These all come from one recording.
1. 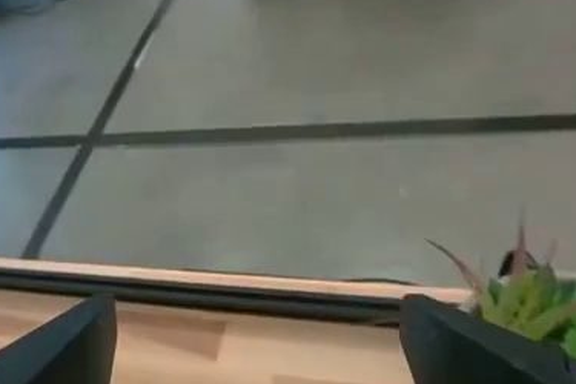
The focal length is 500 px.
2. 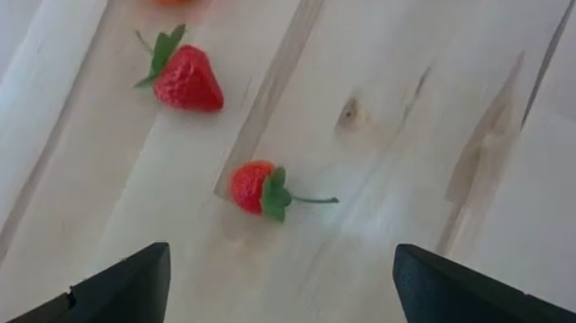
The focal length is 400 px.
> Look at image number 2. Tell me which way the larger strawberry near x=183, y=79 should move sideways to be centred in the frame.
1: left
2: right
2
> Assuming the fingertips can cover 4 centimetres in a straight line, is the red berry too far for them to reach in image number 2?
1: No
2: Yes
2
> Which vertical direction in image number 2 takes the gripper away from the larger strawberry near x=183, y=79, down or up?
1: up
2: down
2
